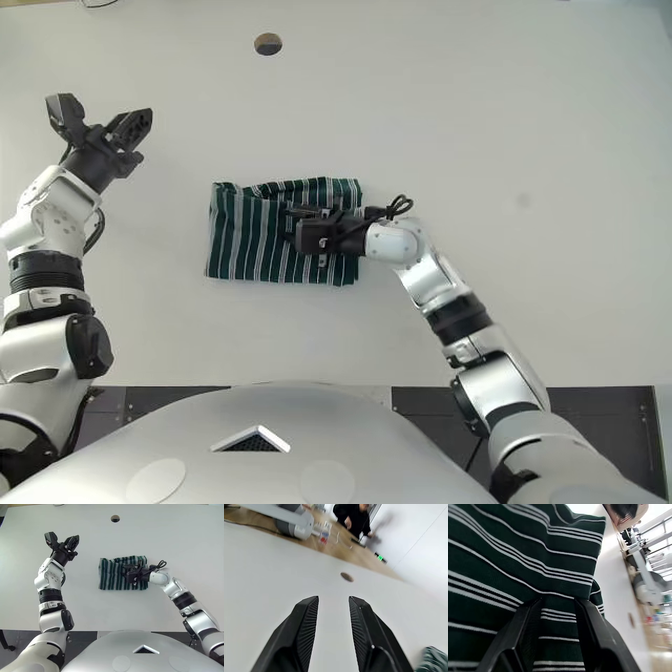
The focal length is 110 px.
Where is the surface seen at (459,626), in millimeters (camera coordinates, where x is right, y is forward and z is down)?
(-61, 64, 20)

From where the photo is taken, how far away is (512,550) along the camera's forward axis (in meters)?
0.10

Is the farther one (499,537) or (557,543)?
(557,543)

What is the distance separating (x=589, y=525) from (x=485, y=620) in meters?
0.14

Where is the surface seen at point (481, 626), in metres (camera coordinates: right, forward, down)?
(-0.051, 0.070, 0.022)

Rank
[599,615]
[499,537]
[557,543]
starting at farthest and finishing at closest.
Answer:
[557,543] > [499,537] > [599,615]

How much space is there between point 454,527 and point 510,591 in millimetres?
57

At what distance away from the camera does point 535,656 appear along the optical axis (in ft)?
0.24

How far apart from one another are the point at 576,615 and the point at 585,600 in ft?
0.05

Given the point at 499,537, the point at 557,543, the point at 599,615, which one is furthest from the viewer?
the point at 557,543

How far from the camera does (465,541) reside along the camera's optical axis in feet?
0.24

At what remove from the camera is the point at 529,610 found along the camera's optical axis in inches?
2.81

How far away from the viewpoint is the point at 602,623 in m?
0.06

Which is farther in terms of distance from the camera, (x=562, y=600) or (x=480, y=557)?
(x=562, y=600)

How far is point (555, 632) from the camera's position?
9.5 centimetres

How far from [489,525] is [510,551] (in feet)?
0.08

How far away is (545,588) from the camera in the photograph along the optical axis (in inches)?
4.19

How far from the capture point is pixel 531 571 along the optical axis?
0.335 feet

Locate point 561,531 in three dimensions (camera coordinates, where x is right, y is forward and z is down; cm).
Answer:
(0.2, 12.8, -7.5)

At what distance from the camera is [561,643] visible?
0.299 feet

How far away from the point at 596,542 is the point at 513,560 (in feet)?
0.31

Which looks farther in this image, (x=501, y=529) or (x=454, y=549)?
(x=501, y=529)
